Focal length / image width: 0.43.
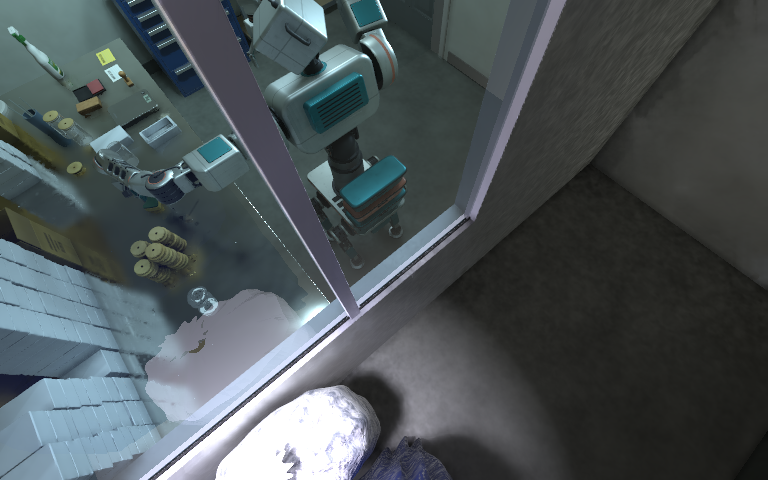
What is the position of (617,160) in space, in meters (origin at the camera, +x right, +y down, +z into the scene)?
(1.530, -0.521, 2.281)

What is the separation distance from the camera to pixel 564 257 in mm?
2180

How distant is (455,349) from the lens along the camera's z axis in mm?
1979

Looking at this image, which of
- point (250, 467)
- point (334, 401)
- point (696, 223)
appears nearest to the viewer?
point (250, 467)

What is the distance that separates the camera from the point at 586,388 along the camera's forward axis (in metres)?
1.867

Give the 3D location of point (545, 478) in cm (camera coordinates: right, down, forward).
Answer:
(79.3, 117.1, 170.9)

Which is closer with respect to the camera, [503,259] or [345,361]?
[345,361]

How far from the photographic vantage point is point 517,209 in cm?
180.4

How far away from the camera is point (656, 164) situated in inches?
82.51

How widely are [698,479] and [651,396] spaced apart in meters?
0.381

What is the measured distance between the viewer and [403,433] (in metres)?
1.816

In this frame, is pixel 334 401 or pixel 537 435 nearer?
pixel 334 401

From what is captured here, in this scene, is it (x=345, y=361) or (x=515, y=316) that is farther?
(x=515, y=316)

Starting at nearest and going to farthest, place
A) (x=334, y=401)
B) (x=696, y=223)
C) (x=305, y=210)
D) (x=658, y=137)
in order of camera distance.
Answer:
(x=305, y=210) → (x=334, y=401) → (x=658, y=137) → (x=696, y=223)

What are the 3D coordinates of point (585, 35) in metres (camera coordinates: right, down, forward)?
(0.439, -0.446, 0.759)

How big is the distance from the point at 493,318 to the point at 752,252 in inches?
59.10

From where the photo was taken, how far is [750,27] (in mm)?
1438

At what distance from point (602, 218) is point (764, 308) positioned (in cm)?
96.7

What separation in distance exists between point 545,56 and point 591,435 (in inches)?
74.36

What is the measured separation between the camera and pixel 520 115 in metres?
0.842

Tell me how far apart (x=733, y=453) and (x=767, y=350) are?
2.017 ft

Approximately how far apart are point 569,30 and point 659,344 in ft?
6.520

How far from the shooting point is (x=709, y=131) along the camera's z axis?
1.778m
